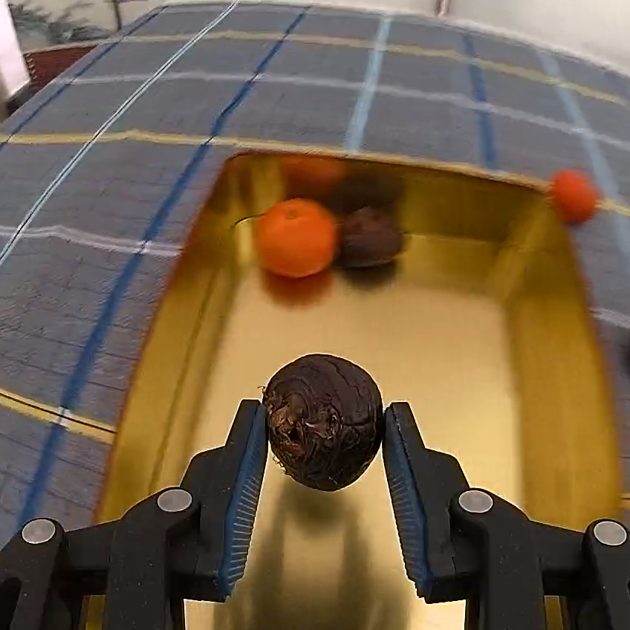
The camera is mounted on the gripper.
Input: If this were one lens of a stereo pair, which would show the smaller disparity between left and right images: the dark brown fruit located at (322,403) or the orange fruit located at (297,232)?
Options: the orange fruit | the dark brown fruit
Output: the orange fruit
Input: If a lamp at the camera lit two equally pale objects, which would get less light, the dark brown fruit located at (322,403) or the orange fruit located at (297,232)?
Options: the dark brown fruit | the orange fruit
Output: the orange fruit
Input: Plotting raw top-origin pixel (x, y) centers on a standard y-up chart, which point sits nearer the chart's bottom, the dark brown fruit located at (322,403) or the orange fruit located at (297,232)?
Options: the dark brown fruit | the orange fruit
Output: the orange fruit
